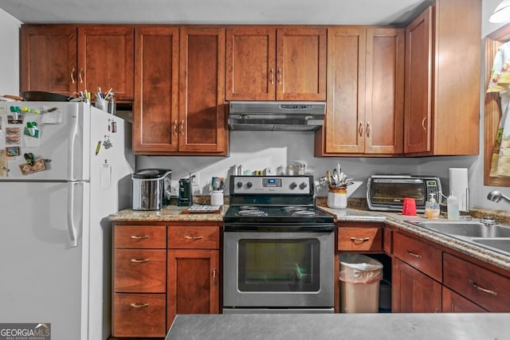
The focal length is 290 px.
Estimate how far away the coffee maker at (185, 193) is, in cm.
245.1
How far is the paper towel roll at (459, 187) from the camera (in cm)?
200.4
